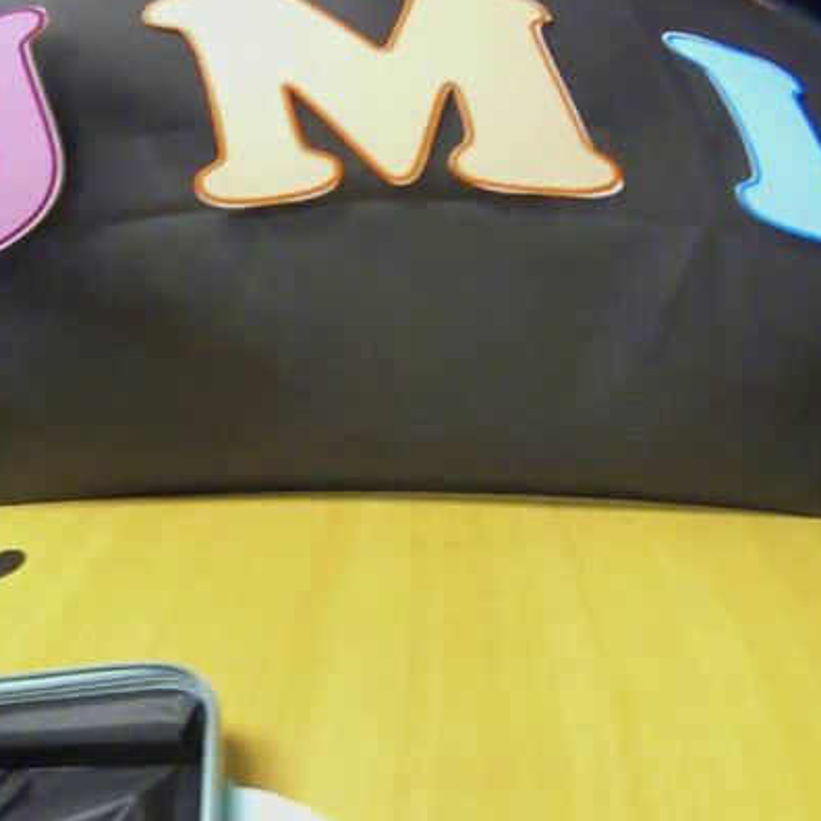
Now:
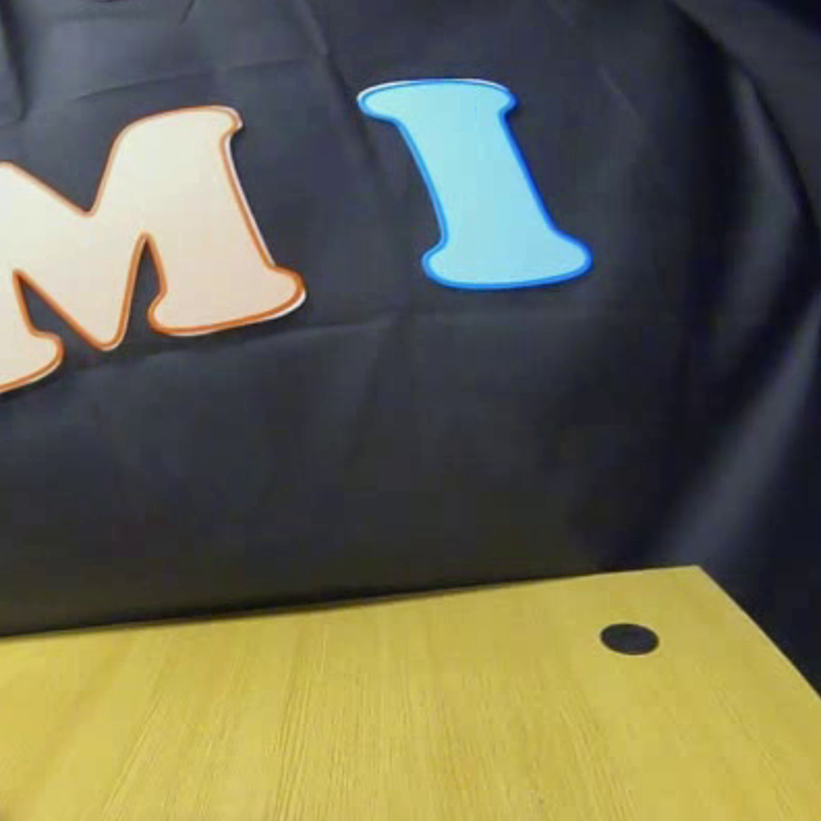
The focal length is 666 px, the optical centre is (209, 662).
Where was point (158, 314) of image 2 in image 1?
[461, 161]
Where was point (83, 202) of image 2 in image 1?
[375, 36]
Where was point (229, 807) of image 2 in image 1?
[565, 737]
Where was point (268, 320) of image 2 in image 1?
[581, 197]
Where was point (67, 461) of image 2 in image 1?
[319, 298]
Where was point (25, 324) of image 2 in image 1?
[295, 139]
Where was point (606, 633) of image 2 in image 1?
out of view
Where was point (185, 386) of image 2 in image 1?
[475, 243]
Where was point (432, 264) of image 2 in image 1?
[744, 195]
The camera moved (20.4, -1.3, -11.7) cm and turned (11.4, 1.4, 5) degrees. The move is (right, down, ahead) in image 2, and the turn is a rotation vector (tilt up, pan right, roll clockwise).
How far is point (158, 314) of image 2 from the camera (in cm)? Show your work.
Match in image 1: (461, 161)
Lens distortion: too large to triangulate
Estimated depth ≈ 56.7 cm
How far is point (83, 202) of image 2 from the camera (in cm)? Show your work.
Match in image 1: (375, 36)
Lens distortion: too large to triangulate
Estimated depth ≈ 50.8 cm
